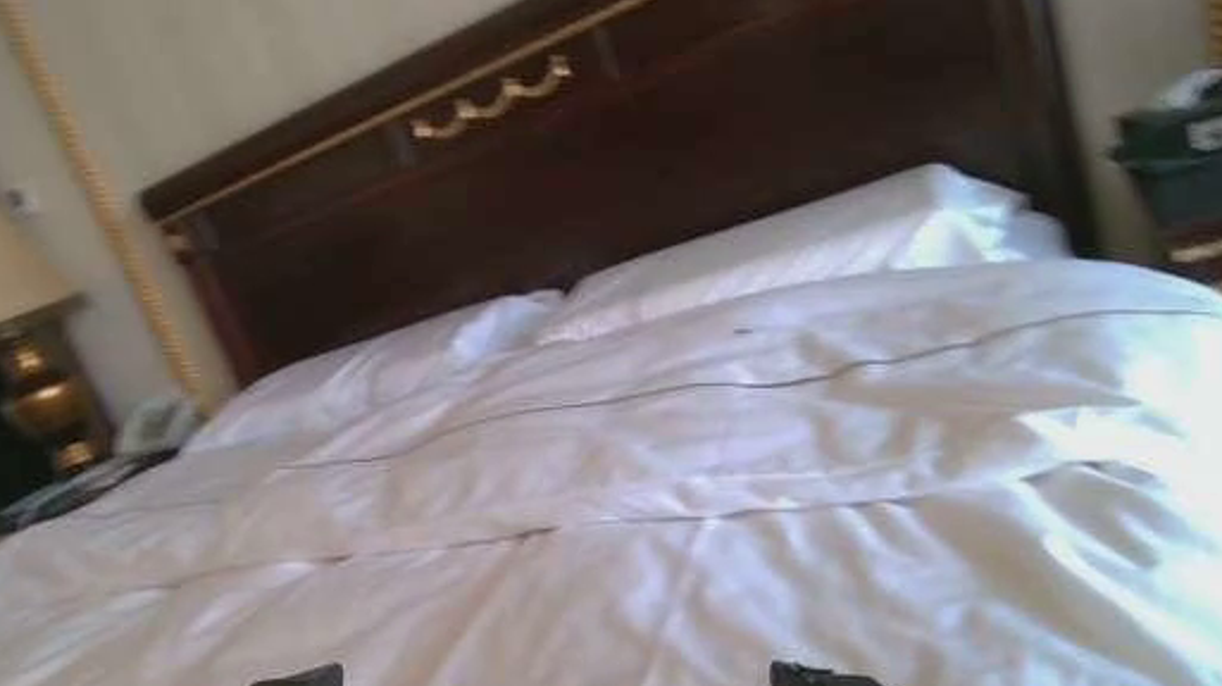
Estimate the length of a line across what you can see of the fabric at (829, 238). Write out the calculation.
True size ≈ 73.7 cm
Edges: (580, 285), (1022, 202)
Apparent size = sqrt((1022 - 580)^2 + (285 - 202)^2) = 450 px
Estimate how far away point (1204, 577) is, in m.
0.525
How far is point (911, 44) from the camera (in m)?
1.540
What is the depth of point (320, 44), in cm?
201.9
